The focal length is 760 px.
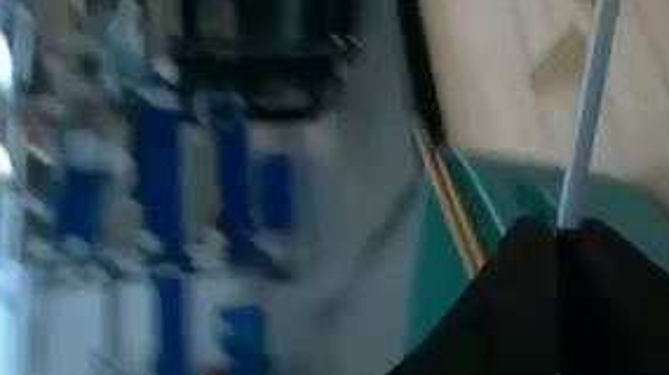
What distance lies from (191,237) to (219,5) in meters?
1.29

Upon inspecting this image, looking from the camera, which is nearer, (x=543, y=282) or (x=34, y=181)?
(x=543, y=282)

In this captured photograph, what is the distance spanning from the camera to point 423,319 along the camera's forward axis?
35.0 centimetres

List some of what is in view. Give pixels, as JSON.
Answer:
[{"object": "thin silver utensil", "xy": [604, 3]}]

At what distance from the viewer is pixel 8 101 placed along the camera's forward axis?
14.372 ft

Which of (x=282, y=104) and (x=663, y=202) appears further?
(x=282, y=104)

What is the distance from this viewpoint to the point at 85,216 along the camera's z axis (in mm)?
4430

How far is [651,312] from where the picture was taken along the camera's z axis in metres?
0.07

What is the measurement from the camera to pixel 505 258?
0.09 meters

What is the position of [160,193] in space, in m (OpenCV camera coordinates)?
(-0.911, 0.021, 4.459)

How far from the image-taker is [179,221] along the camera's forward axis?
14.681ft

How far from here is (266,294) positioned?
453.4 cm

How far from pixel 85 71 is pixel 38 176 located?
602 mm

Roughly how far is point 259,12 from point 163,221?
49.54 inches

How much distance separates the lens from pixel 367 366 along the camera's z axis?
13.130ft

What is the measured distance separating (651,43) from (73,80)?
14.481 feet

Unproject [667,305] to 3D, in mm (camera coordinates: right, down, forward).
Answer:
(33, 12, 72)

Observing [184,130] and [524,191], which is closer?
[524,191]
